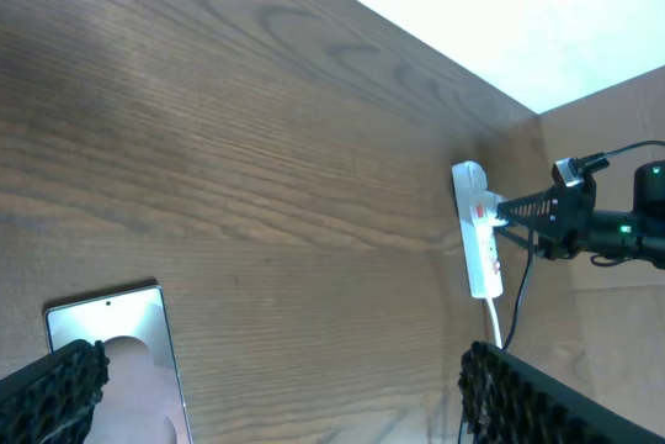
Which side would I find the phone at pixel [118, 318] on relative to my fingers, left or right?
left

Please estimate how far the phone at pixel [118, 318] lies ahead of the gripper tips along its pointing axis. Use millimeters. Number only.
146

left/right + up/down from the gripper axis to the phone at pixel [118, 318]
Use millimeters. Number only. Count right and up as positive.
[-114, -107]

